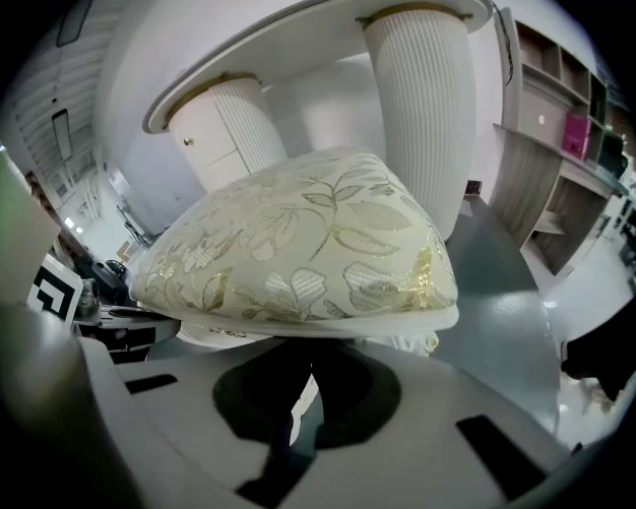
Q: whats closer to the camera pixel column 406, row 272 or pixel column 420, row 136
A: It's pixel column 406, row 272.
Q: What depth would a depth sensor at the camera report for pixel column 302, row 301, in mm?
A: 80 millimeters, roughly.
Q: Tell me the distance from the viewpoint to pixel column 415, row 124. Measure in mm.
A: Close to 278 millimeters.
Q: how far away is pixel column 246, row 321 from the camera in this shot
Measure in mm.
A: Roughly 88 millimeters.
